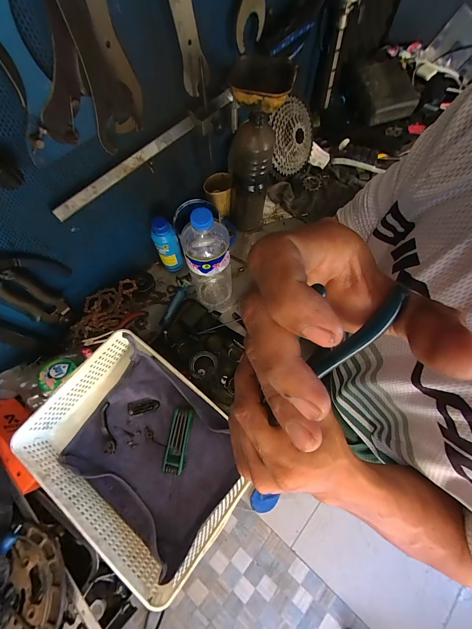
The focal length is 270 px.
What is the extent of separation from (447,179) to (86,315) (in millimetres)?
596

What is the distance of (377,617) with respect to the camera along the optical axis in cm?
106.0

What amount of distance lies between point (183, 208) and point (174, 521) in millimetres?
597

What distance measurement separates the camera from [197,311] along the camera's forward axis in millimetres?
594

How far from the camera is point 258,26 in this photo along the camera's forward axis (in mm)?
449

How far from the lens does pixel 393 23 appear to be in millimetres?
744

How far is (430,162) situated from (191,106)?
395mm

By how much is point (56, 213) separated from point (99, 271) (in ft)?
0.58

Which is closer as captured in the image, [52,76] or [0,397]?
[52,76]

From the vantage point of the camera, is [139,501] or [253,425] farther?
[139,501]

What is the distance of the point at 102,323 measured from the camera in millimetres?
555

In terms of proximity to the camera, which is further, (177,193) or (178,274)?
(178,274)

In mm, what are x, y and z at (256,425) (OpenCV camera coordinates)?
(14, 74, 178)

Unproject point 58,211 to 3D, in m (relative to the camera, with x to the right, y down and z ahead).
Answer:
(-0.244, -0.142, 0.366)

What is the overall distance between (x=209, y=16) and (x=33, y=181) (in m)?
0.40

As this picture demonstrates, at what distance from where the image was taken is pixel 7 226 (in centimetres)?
35.2

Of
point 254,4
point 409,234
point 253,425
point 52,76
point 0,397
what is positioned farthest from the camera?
point 0,397

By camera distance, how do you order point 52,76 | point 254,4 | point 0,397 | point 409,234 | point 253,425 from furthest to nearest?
1. point 0,397
2. point 254,4
3. point 52,76
4. point 409,234
5. point 253,425

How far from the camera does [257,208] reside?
61.3cm

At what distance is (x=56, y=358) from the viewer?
0.51 metres

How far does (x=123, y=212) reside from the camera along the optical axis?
19.56 inches

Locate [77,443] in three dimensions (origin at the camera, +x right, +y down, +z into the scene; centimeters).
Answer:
(-28.5, 23.1, 47.8)

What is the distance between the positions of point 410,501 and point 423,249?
0.23m
